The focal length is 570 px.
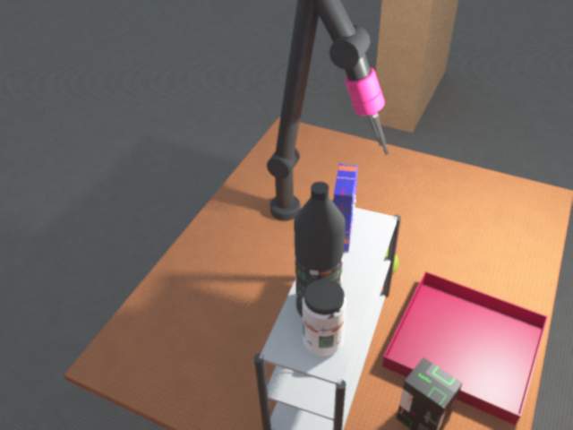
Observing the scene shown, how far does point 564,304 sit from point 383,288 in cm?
125.2

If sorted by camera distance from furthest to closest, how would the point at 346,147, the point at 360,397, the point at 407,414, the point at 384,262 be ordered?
the point at 346,147
the point at 384,262
the point at 360,397
the point at 407,414

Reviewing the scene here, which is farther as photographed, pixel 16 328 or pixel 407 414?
pixel 16 328

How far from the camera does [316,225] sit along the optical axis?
3.069 feet

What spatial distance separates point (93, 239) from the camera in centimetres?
268.4

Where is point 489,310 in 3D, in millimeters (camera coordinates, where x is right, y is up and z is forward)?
(517, -243, 1455)

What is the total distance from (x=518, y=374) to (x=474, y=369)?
9.9 centimetres

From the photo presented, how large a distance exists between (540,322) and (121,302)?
1.666 metres

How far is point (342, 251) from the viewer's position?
999 mm

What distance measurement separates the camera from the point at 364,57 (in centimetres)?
127.7

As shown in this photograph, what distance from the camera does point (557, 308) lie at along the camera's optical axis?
232.6 cm

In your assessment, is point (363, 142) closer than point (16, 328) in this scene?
Yes

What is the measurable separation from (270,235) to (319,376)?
2.294 feet

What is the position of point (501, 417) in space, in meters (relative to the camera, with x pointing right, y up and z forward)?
(0.470, -0.440, 1.244)

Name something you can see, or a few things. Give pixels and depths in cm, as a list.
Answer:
- bottle (318, 241): 94.4 cm
- jar (323, 317): 96.5 cm
- box (428, 398): 111.9 cm

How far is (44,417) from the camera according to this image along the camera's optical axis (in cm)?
205.2

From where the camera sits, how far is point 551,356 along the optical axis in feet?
7.110

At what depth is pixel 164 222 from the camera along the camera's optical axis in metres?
2.753
